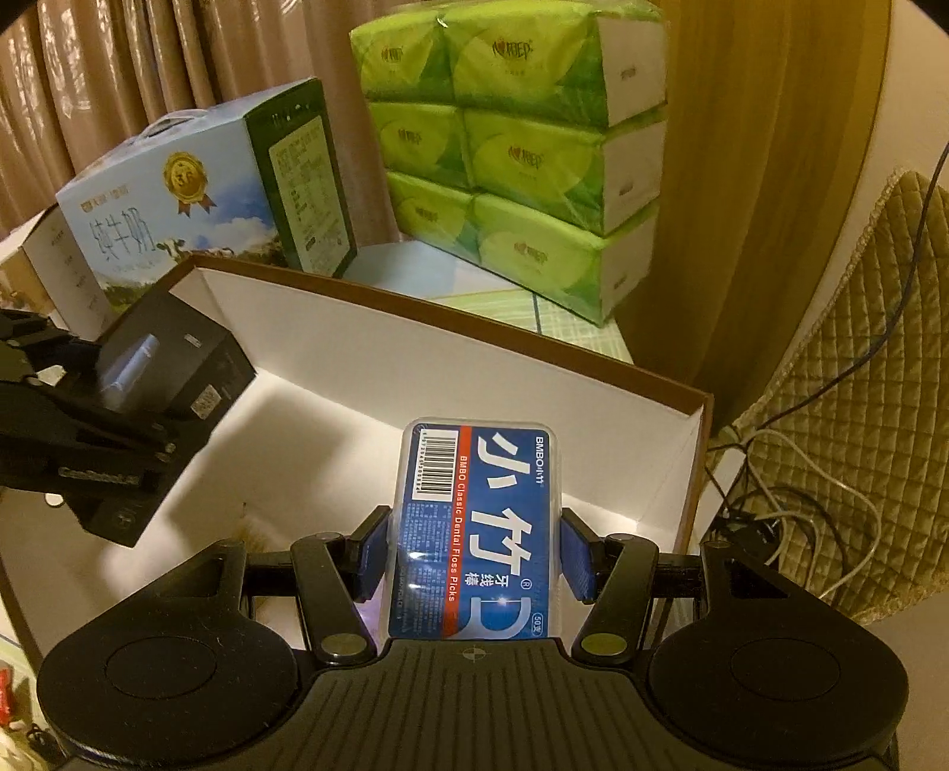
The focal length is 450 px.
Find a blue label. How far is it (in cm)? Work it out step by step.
Location: (473, 560)
Opposite edges: (399, 530), (550, 536)
Size in the image = sqrt((550 - 399)^2 + (536 - 530)^2) = 151 px
True size ≈ 4.3 cm
Depth = focal length * true size / size in the image = 450 * 4.3 / 151 = 12.8 cm
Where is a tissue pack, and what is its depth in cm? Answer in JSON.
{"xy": [591, 178], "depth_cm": 25.4}
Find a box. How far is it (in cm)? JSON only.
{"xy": [242, 178], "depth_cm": 25.7}
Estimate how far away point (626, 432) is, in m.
0.19
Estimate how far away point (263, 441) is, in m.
0.30
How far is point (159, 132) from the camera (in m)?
0.26
